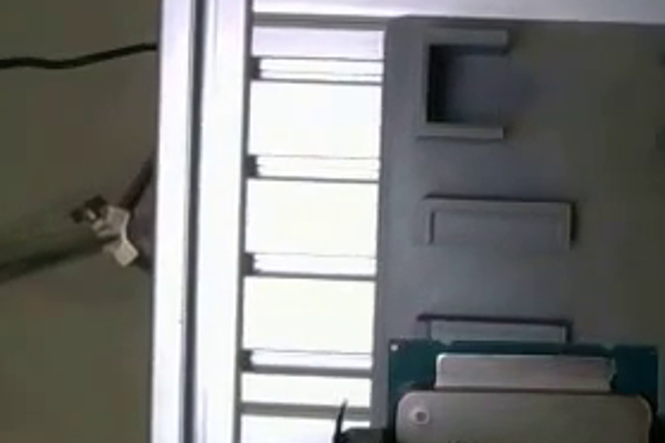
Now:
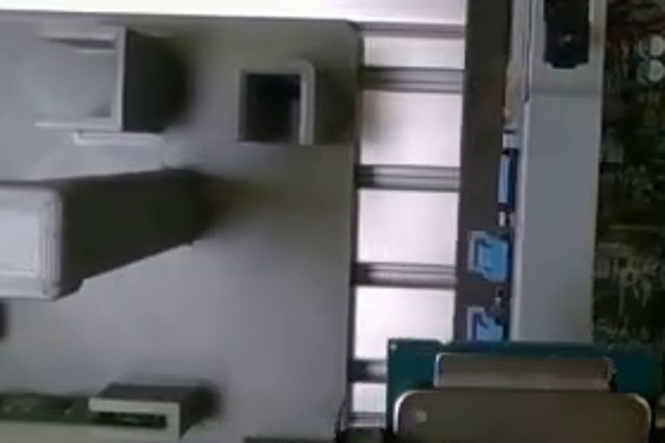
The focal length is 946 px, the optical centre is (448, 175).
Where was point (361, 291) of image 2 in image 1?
out of view
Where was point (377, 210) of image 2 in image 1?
out of view
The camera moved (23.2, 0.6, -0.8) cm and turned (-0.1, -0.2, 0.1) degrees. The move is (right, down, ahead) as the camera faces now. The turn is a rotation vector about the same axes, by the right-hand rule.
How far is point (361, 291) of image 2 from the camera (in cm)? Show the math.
Match in image 1: out of view, so can't triangulate
Depth by eye ≈ 38.2 cm
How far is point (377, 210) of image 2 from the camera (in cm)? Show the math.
Match in image 1: out of view, so can't triangulate
Depth by eye ≈ 38.0 cm
